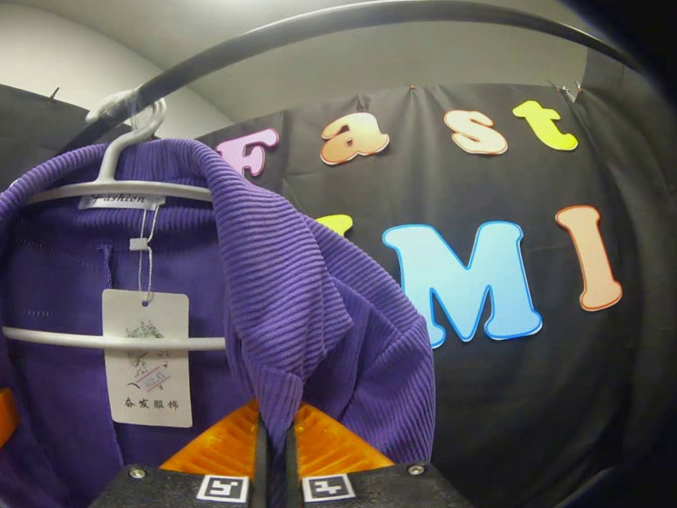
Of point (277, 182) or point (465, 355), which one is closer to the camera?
point (465, 355)

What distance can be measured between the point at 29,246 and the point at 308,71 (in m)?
2.496

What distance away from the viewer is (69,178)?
11.2cm

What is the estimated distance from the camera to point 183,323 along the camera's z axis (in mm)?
137

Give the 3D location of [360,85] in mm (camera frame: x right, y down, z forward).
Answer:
(272, -1625, 2139)

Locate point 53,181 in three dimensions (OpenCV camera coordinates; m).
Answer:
(-0.157, -0.051, 0.101)

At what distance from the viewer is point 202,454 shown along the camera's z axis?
7.1 cm

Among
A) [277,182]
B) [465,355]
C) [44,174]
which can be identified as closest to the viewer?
[44,174]

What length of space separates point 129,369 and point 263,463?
0.099 metres

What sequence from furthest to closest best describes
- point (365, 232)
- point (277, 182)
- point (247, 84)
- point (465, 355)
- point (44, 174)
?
point (247, 84), point (277, 182), point (365, 232), point (465, 355), point (44, 174)

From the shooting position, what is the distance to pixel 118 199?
0.420 ft

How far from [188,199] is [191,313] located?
74 mm

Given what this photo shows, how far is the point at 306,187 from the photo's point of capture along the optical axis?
863mm

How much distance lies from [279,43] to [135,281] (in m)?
0.172

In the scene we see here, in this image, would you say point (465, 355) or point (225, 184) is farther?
point (465, 355)

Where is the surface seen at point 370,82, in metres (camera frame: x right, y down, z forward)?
(0.357, -1.636, 2.087)

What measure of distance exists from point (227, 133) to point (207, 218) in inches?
45.81

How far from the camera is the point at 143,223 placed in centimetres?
13.5

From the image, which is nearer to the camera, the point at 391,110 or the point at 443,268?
the point at 443,268

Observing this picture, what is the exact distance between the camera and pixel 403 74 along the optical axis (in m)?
1.977

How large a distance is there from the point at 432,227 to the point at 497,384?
0.435 metres

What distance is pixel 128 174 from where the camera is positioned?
0.445ft

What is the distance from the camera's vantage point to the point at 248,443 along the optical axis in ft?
0.283
